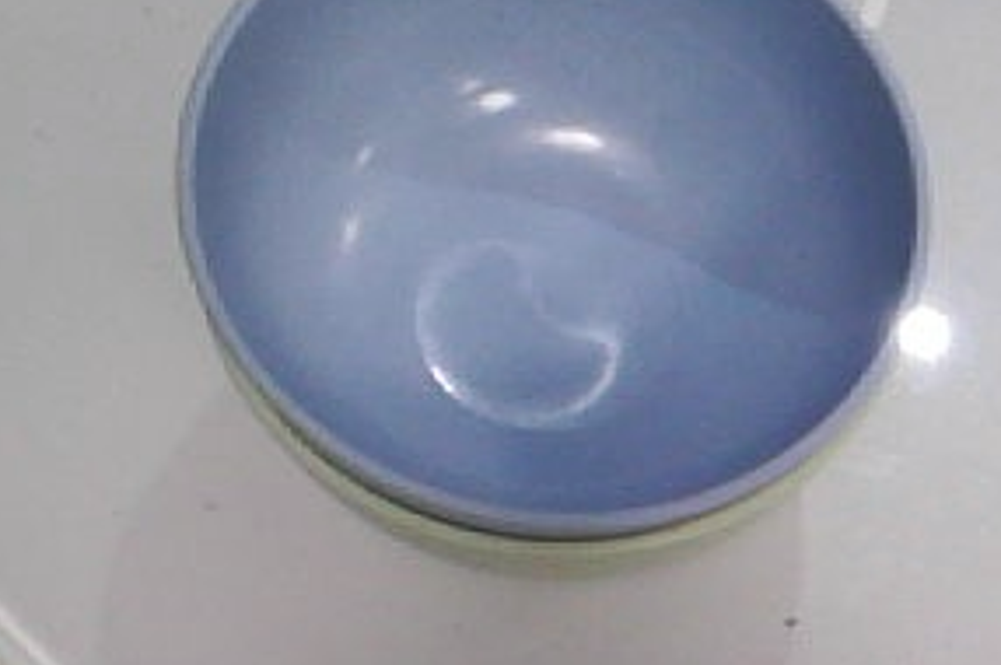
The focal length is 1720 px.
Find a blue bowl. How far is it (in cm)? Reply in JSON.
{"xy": [554, 197], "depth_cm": 37.1}
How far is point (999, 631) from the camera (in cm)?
35.8
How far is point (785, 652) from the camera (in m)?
0.354
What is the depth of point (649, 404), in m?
0.355
